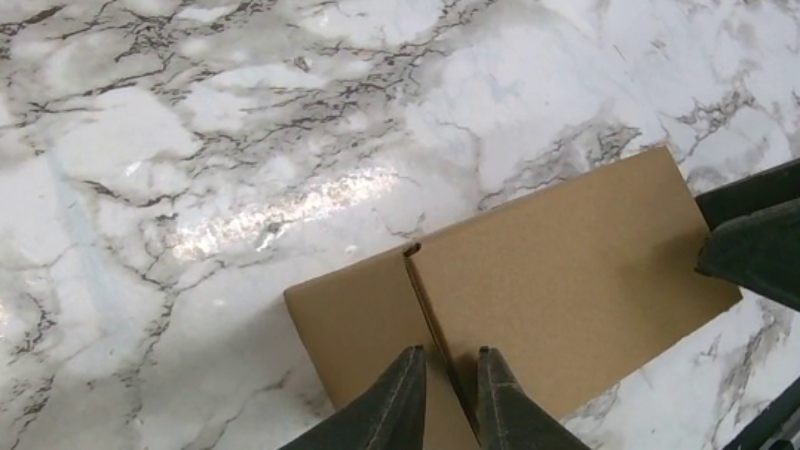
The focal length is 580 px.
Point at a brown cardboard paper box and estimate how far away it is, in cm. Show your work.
Pixel: (575, 276)
Edges: (480, 215), (558, 416)
Size in the image = sqrt((558 - 480)^2 + (416 - 215)^2) = 216 px
Actual size ≈ 5.8 cm
Depth = focal length * actual size / size in the image = 580 * 5.8 / 216 = 15.6 cm
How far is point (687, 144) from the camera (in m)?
0.381
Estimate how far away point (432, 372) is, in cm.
15.2
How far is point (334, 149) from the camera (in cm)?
24.3
